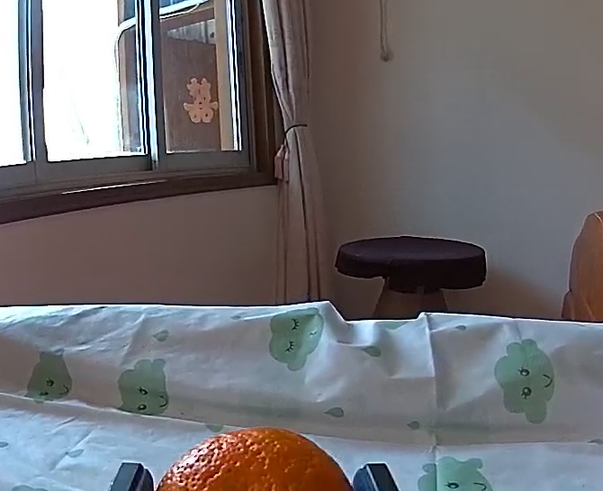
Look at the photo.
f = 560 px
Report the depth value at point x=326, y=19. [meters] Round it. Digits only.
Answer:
2.6
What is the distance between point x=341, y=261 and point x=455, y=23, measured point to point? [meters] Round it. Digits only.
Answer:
1.2
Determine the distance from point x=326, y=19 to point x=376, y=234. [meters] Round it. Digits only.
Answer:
1.1
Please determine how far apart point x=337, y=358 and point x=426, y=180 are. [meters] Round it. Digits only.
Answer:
2.2
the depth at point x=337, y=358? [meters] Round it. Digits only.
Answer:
0.4
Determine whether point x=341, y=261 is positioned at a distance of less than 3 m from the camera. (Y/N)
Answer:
Y.
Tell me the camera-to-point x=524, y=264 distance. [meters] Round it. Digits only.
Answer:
2.3
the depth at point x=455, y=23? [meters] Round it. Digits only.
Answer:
2.3
